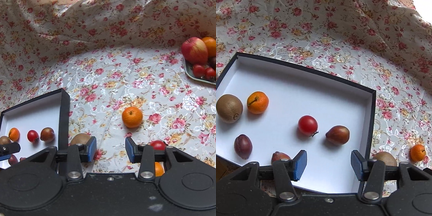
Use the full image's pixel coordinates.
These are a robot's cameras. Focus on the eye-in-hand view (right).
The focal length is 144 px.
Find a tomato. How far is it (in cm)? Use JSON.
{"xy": [308, 124], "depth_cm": 24.5}
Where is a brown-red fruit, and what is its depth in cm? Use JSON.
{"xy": [338, 134], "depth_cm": 25.0}
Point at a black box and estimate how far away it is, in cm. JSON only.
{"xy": [371, 117], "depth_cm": 27.4}
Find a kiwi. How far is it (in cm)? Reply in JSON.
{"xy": [229, 108], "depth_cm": 20.8}
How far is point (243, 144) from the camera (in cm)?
20.7
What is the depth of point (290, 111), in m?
0.275
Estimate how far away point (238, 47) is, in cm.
29.7
